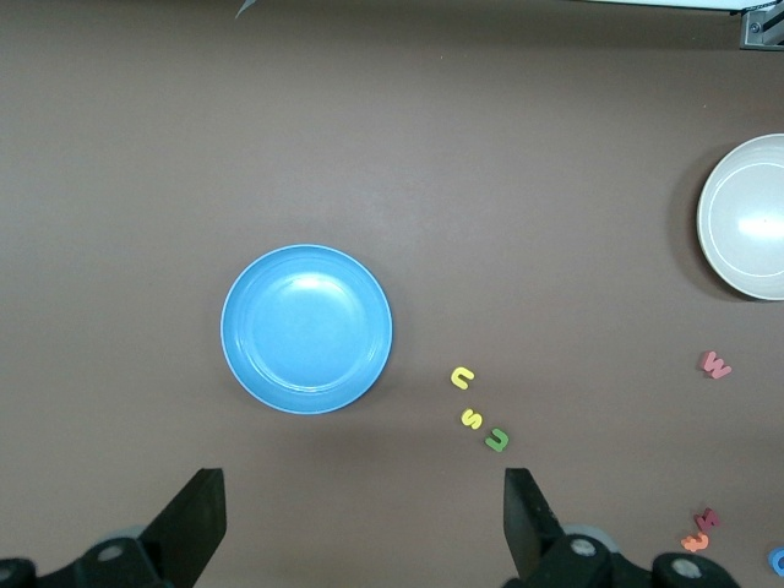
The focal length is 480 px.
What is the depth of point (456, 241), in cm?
57.5
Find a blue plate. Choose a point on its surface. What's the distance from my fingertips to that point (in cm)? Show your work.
Where the fingertips would meet: at (366, 478), depth ≈ 16.4 cm
Blue plate: at (306, 328), depth ≈ 56.9 cm
Ahead = object depth − fingertip depth = 56.9 − 16.4 = 40.5 cm
Right of the fingertips ≈ -9.6 cm
Down from the fingertips ≈ -2.7 cm
Straight-line distance = √(ahead² + right² + down²) = √(40.5² + (-9.6)² + (-2.7)²) = 41.7 cm
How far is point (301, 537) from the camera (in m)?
0.584
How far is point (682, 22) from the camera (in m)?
0.572
